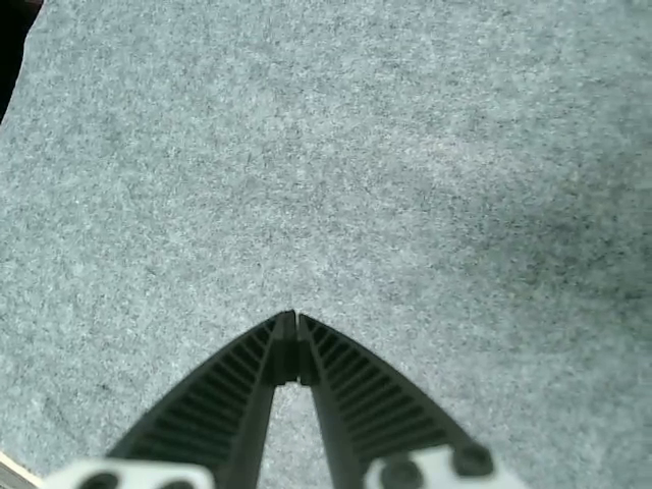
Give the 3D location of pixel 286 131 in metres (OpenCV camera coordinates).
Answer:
(-0.022, -0.068, 0.274)

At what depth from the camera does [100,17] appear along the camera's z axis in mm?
316

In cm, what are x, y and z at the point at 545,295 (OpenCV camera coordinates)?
(11.0, 2.5, 23.1)

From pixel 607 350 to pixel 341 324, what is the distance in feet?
0.431

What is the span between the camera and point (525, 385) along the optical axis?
9.05 inches

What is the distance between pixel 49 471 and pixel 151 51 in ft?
0.930

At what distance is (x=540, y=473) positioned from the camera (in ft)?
0.737

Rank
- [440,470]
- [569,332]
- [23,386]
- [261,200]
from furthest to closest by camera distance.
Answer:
[23,386], [261,200], [569,332], [440,470]

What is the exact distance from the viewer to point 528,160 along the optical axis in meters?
0.236

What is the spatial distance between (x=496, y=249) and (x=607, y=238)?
51 millimetres

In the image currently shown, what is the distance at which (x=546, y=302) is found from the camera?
0.230m

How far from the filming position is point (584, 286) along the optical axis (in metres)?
0.226

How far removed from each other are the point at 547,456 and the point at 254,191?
0.689ft

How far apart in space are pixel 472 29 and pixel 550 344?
0.170 meters

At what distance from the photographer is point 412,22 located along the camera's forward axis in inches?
10.18

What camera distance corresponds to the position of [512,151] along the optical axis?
238 mm

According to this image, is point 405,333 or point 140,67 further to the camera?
point 140,67

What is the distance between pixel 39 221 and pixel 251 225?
0.517 feet

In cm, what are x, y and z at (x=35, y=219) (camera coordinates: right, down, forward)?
(-20.0, -1.8, 31.9)

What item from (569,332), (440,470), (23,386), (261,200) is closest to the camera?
(440,470)

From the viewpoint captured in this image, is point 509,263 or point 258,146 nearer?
point 509,263

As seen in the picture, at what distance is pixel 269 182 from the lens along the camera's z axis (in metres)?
0.275

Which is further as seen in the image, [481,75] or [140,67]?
[140,67]
